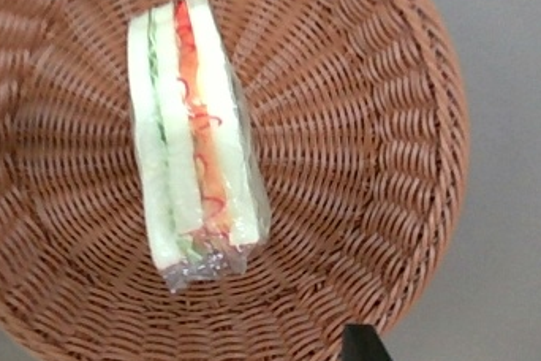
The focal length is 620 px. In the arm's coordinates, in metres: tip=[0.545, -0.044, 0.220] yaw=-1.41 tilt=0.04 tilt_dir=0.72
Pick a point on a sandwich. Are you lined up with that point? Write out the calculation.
Sandwich: at (193, 138)
Where the gripper would land: (186, 231)
Gap right in the image ~ 0.002 m
Gap up in the image ~ 0.036 m
Image right, in the arm's axes = (cos(yaw), sin(yaw)) = (cos(-1.41), sin(-1.41)) = (0.160, -0.987)
Image up, in the arm's axes = (-sin(yaw), cos(yaw)) = (0.987, 0.160)
Move = gap right * image right + gap up * image up = 0.002 * (0.160, -0.987) + 0.036 * (0.987, 0.160) = (0.036, 0.004) m
New position = tip + move = (0.545, -0.044) + (0.036, 0.004) = (0.581, -0.040) m
Distance to move = sqrt(0.036**2 + 0.004**2) = 0.036 m
Lined up (within 0.02 m)? 0.036 >= 0.02, so no
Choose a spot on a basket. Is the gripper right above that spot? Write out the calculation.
Basket: at (16, 64)
Where the gripper would land: (186, 231)
Gap right in the image ~ -0.104 m
Gap up in the image ~ 0.070 m
Image right, in the arm's axes = (cos(yaw), sin(yaw)) = (cos(-1.41), sin(-1.41)) = (0.160, -0.987)
Image up, in the arm's axes = (-sin(yaw), cos(yaw)) = (0.987, 0.160)
Move = gap right * image right + gap up * image up = -0.104 * (0.160, -0.987) + 0.070 * (0.987, 0.160) = (0.052, 0.114) m
New position = tip + move = (0.545, -0.044) + (0.052, 0.114) = (0.597, 0.070) m
Distance to move = sqrt(0.052**2 + 0.114**2) = 0.125 m
Lined up (within 0.02 m)? 0.125 >= 0.02, so no
